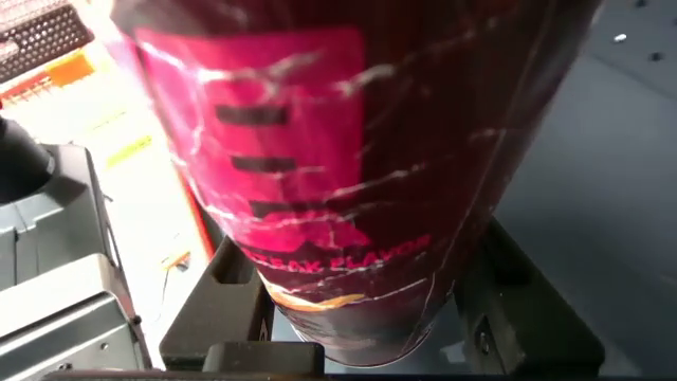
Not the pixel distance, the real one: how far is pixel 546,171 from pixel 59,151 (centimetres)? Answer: about 52.4 centimetres
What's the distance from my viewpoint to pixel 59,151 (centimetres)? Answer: about 42.9 centimetres
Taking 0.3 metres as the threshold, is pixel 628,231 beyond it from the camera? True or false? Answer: false
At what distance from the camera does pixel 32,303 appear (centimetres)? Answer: about 30.7 centimetres
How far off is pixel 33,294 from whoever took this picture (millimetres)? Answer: about 313 millimetres
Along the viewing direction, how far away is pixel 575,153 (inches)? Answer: about 8.3 inches
